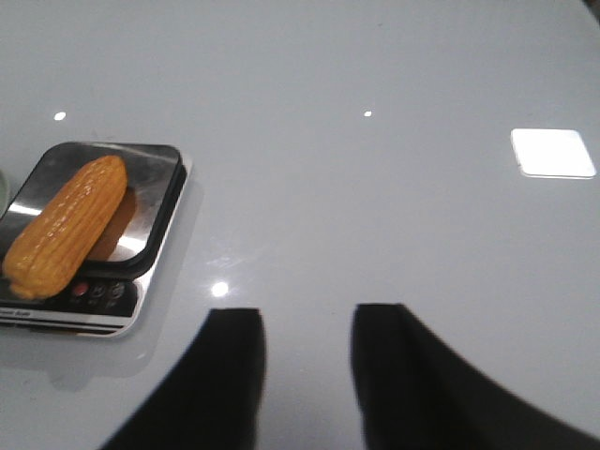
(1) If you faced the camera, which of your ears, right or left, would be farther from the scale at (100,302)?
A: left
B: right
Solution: A: left
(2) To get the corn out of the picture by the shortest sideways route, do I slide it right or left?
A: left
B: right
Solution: A: left
